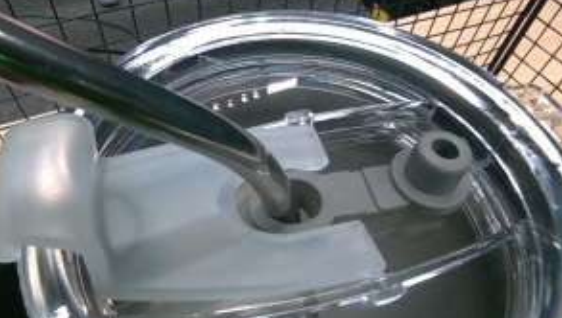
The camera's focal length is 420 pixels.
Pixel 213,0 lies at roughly 151 centimeters from the camera.
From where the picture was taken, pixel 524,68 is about 38 centimeters away.
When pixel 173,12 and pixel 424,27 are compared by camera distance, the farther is pixel 173,12.
